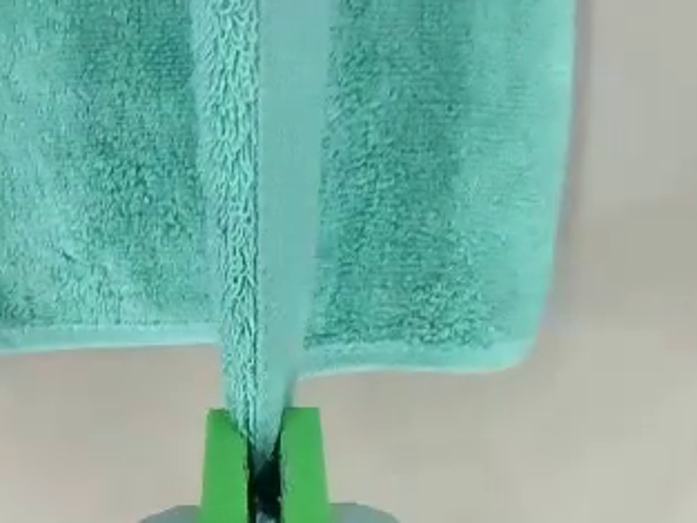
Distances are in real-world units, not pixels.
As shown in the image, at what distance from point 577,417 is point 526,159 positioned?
90 millimetres

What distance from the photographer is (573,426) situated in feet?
0.83

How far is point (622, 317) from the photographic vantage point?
0.24 m

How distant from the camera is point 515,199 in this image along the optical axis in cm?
22.1

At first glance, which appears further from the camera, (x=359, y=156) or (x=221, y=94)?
(x=359, y=156)

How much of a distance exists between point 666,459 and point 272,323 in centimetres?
17.9

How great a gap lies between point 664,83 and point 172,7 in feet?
0.46

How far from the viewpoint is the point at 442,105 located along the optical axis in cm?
20.9

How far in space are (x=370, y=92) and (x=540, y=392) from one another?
0.11 m

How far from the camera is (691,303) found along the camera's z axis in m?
0.24

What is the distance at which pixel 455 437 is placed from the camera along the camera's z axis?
251 millimetres

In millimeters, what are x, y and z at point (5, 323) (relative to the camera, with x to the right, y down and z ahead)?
(-96, 18, 214)

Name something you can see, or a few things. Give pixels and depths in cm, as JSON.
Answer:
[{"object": "towel", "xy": [92, 54], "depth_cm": 19.5}]

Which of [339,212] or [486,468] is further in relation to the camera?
[486,468]

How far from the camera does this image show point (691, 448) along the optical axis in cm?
26.4

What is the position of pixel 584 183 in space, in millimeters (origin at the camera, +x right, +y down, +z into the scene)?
(69, -22, 228)

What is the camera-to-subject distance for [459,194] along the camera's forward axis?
0.713 feet

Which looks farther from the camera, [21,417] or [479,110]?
[21,417]
